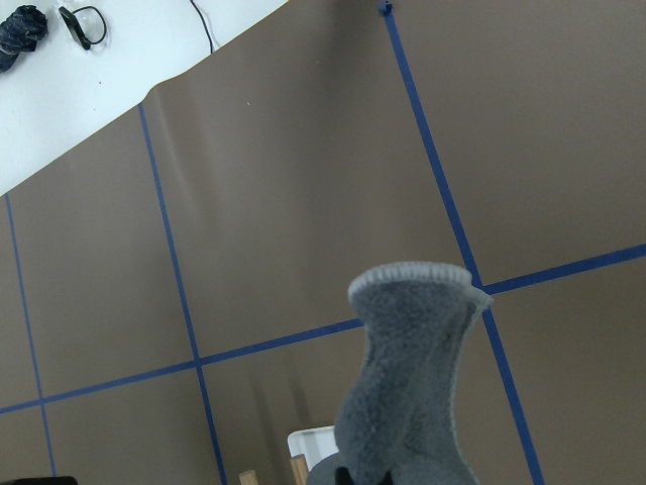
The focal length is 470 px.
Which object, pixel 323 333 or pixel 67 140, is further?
pixel 67 140

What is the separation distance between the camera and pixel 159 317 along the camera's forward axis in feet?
2.302

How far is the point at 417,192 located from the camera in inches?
19.85

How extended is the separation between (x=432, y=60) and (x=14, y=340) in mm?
907

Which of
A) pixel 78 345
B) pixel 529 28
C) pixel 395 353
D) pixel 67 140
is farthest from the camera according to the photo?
pixel 67 140

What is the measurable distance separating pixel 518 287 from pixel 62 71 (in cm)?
102.5

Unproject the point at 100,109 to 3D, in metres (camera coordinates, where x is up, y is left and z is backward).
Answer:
(0.265, 0.452, -0.942)

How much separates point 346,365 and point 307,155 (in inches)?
10.11

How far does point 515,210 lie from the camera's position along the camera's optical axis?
0.456m

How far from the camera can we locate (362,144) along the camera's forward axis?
21.11 inches

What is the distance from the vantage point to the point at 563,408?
434mm

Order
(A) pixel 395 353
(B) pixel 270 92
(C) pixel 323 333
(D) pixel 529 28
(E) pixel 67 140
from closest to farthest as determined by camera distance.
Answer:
(A) pixel 395 353 < (D) pixel 529 28 < (C) pixel 323 333 < (B) pixel 270 92 < (E) pixel 67 140

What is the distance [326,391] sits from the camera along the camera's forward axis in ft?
1.840

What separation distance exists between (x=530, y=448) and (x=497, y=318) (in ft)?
0.413

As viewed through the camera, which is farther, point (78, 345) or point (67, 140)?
point (67, 140)

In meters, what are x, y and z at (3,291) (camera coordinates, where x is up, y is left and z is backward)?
(-0.100, 0.635, -0.921)

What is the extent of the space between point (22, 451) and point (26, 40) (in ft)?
2.852

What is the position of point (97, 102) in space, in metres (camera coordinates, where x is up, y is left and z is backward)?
(0.281, 0.460, -0.946)

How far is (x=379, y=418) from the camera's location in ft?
0.358

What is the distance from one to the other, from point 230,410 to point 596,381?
17.39 inches

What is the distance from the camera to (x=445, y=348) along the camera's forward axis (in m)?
0.122

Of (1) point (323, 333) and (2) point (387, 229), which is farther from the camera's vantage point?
(1) point (323, 333)

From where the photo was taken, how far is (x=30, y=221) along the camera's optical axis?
2.867 feet
